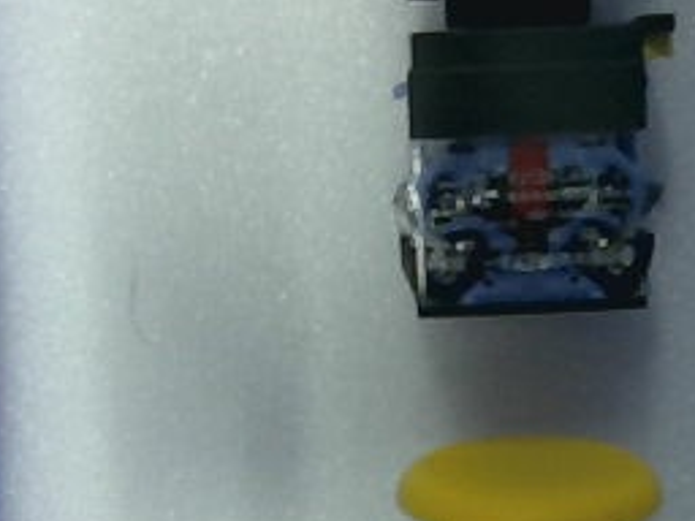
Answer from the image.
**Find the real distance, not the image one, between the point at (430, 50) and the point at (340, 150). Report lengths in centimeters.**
Approximately 3.7 centimeters

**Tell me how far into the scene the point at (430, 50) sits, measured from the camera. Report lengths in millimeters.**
Approximately 170 millimeters

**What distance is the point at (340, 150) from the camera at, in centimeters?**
Approximately 20.2 centimeters

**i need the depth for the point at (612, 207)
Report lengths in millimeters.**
Approximately 171 millimeters

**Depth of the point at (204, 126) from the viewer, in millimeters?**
Approximately 204 millimeters

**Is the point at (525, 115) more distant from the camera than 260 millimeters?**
No

